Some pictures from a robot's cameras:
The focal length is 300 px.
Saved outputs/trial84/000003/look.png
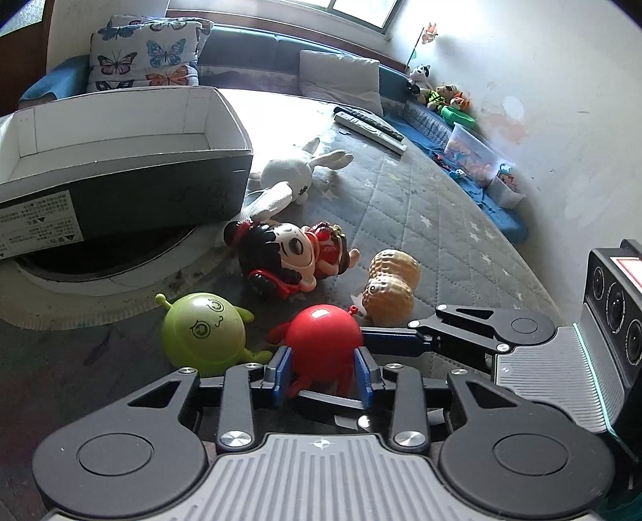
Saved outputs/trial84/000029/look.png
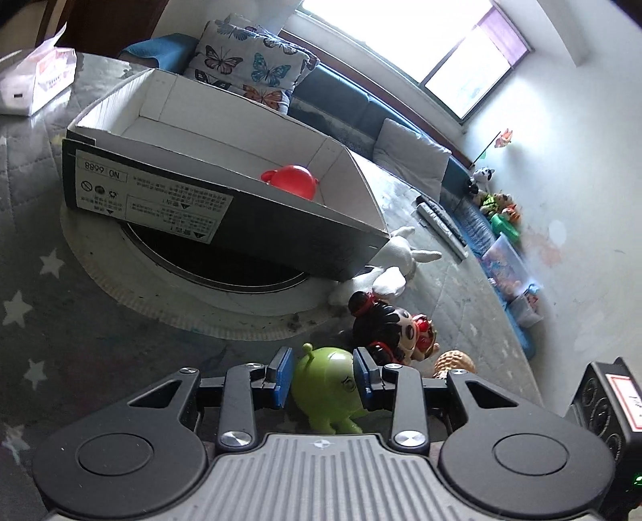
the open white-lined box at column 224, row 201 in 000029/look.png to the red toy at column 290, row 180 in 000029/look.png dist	12 cm
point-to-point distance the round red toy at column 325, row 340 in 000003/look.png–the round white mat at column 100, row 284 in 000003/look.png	17 cm
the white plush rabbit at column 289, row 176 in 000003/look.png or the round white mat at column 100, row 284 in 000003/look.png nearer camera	the round white mat
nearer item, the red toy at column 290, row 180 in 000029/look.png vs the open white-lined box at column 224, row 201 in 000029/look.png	the open white-lined box
